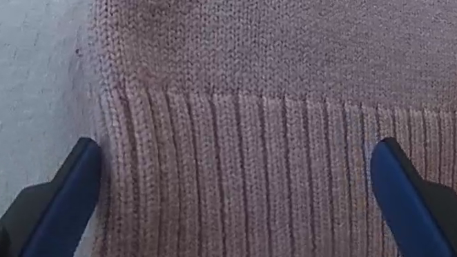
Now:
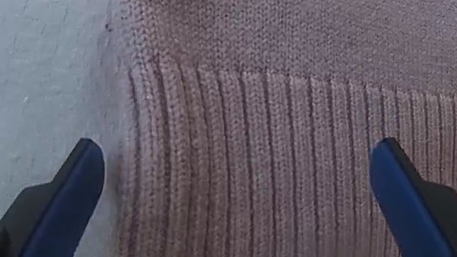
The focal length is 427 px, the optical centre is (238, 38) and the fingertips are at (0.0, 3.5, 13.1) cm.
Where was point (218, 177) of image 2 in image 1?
[188, 201]
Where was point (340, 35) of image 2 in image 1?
[317, 53]
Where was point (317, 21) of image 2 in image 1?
[292, 39]
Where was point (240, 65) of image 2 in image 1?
[211, 88]
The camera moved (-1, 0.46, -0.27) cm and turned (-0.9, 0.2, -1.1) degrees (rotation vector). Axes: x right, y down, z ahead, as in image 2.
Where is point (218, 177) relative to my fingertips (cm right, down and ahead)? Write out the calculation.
Same point in image 1: (188, 201)
Lens distortion: too large to triangulate
Depth by eye ≈ 12.2 cm
Right of the camera = (x - centre x) × depth / focal length = (218 - 238) × 12.2 / 427 = -0.6 cm
Down from the camera = (y - centre y) × depth / focal length = (177 - 38) × 12.2 / 427 = 4.0 cm
From the fingertips = (right, down, depth) - fingertips = (-0.6, 4.0, 12.2) - (0.0, 3.5, 13.1) = (-0.6, 0.5, -0.9) cm
If I closed now, would that point be between the fingertips? yes
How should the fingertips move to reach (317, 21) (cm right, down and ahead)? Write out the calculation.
Same point in image 1: (292, 39)
Lens distortion: small
Without the rotation = (292, 39) rotated by (0.9, -0.2, 1.1) degrees = (291, 33)
Parallax in x = 291 - 317 = -26 px
Pixels from centre = 291 - 238 = 53 px
Depth = (focal length × move right - pixels from centre × move ahead) / parallax = (427 × (-1) - 53 × (-0.27)) / (-26) = (-427 - (-14.31)) / (-26) = -412.69 / (-26) = 15.9 cm
Right of the camera = (x - centre x) × depth / focal length = (317 - 238) × 15.9 / 427 = 2.9 cm
Down from the camera = (y - centre y) × depth / focal length = (21 - 38) × 15.9 / 427 = -0.6 cm
From the fingertips = (right, down, depth) - fingertips = (2.9, -0.6, 15.9) - (0.0, 3.5, 13.1) = (2.9, -4.1, 2.8) cm
If I closed now, would that point be between the fingertips? no
